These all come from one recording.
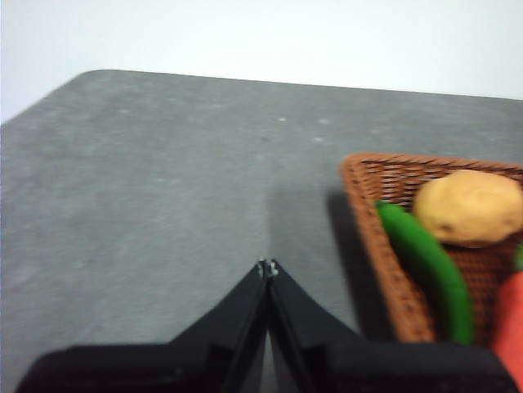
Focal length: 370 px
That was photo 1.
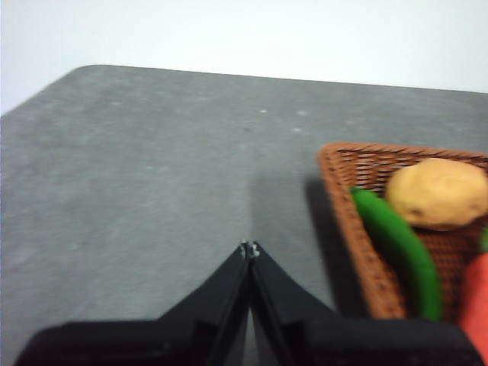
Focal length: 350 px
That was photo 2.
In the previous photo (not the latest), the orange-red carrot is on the right.
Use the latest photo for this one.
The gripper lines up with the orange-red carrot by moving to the right.
